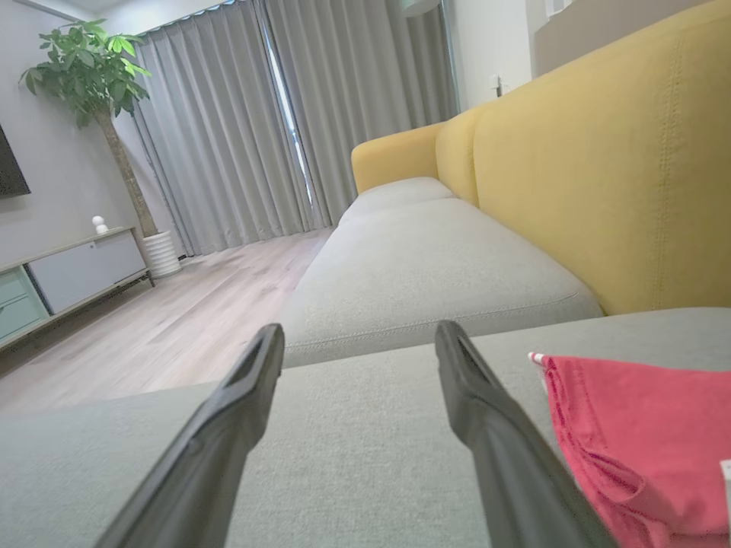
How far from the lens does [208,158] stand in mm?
3662

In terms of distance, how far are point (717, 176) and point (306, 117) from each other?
3445mm

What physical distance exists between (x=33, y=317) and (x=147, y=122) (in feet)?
7.844

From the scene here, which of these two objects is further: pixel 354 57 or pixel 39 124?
pixel 354 57

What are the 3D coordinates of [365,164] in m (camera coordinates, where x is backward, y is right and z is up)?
(-2.758, -0.005, 0.776)

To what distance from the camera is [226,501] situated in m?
0.066

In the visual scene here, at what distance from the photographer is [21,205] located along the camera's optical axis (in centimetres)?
232.3

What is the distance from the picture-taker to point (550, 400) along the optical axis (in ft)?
0.815

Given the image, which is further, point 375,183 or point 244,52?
point 244,52

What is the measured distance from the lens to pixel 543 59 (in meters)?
1.503

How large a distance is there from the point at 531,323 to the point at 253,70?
11.924ft

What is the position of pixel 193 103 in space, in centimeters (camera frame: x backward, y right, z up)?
(-353.0, -159.0, 157.2)

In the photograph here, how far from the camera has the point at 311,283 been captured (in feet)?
2.663

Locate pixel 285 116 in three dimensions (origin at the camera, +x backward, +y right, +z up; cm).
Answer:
(-352.4, -73.6, 143.1)

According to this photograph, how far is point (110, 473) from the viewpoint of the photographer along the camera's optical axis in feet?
1.018

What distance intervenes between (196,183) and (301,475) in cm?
397.4

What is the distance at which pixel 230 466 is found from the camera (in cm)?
6.9

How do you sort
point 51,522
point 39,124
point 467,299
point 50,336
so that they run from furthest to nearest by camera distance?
point 39,124, point 50,336, point 467,299, point 51,522

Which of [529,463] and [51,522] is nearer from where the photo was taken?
[529,463]

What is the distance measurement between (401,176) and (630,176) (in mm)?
2285

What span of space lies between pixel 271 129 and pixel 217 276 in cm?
157.3

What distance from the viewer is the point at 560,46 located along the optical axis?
4.436 ft

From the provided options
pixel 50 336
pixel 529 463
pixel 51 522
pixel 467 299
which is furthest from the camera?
pixel 50 336
